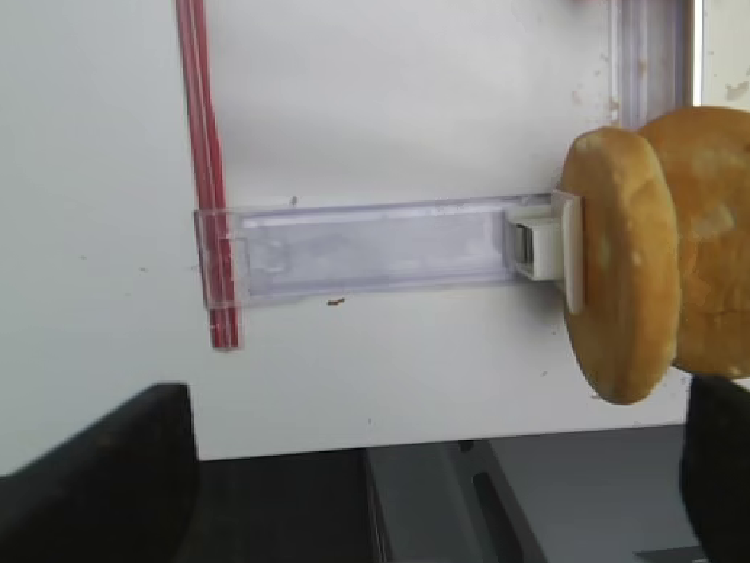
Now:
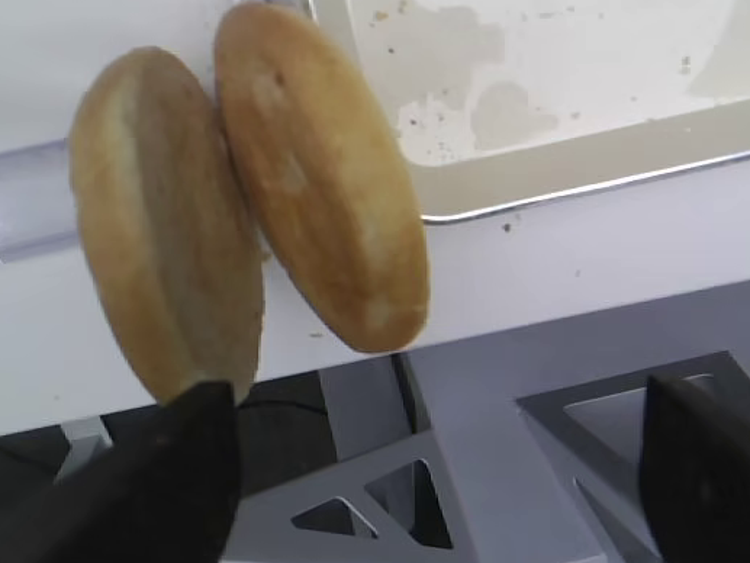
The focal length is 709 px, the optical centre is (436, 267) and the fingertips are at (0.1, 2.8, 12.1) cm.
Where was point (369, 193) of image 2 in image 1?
out of view
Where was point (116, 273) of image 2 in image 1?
[657, 254]
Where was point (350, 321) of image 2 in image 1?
[736, 341]
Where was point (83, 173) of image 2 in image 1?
[631, 182]
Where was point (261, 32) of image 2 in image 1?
[729, 121]
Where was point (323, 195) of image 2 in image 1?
out of view
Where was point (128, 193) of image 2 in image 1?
[667, 199]
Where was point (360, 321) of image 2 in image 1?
out of view
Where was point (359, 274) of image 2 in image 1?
out of view
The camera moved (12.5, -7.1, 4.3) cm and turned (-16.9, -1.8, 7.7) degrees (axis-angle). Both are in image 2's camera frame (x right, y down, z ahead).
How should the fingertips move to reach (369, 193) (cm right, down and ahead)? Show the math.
Match in image 1: out of view, so can't triangulate
Estimated depth ≈ 14.6 cm
Right of the camera = (x - centre x) × depth / focal length = (369 - 436) × 14.6 / 709 = -1.4 cm
Down from the camera = (y - centre y) × depth / focal length = (193 - 267) × 14.6 / 709 = -1.5 cm
From the fingertips = (right, down, depth) - fingertips = (-1.4, -1.5, 14.6) - (0.1, 2.8, 12.1) = (-1.5, -4.3, 2.5) cm
Is that point where the fingertips would close? no
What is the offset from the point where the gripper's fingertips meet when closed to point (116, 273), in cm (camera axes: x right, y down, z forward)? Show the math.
Match in image 1: (657, 254)
Lens distortion: small
With the camera's turn undone = (657, 254) rotated by (16.9, 1.8, -7.7) degrees = (677, 2)
Disparity in x = 677 - 116 = 561 px
Pixels from centre = 677 - 436 = 241 px
Depth = (focal length × move right - pixels from centre × move ahead) / disparity = (709 × 12.5 - 241 × 4.3) / 561 = (8862.5 - 1036.3) / 561 = 7826.2 / 561 = 14.0 cm
Right of the camera = (x - centre x) × depth / focal length = (116 - 436) × 14.0 / 709 = -6.3 cm
Down from the camera = (y - centre y) × depth / focal length = (273 - 267) × 14.0 / 709 = 0.1 cm
From the fingertips = (right, down, depth) - fingertips = (-6.3, 0.1, 14.0) - (0.1, 2.8, 12.1) = (-6.4, -2.7, 1.9) cm
Is that point where the fingertips would close? no
